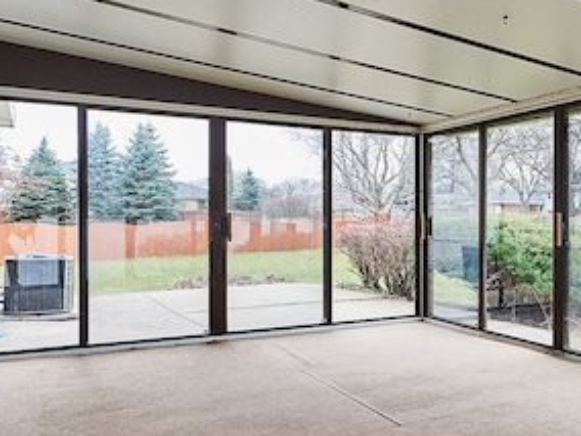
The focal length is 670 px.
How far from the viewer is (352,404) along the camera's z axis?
168 inches

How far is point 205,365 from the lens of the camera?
18.5 ft

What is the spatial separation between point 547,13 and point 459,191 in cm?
357

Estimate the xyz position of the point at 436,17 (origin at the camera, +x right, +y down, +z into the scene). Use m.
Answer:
(0.91, -1.25, 4.10)

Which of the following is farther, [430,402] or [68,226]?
[68,226]

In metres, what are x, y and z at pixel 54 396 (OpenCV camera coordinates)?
(-1.51, 1.19, 4.85)

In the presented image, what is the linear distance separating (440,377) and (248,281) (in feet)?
8.75

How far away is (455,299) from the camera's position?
285 inches

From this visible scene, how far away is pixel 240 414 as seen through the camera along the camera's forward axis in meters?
4.18

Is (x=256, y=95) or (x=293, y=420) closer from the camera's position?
(x=293, y=420)

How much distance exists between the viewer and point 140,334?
660 cm

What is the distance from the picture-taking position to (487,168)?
6.68 metres

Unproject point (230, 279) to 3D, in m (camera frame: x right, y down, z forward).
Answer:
(-0.55, 0.61, 6.87)

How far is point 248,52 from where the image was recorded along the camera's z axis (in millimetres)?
5509

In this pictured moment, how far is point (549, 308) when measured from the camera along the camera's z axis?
5760mm

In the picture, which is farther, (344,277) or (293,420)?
(344,277)

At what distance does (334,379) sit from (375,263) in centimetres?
293

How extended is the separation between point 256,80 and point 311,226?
169 centimetres

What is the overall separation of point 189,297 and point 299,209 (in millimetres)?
1438

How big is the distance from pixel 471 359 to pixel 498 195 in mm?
1881

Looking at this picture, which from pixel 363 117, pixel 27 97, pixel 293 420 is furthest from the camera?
pixel 363 117

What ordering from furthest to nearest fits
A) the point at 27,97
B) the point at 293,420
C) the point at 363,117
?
the point at 363,117 → the point at 27,97 → the point at 293,420

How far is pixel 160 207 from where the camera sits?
6639mm
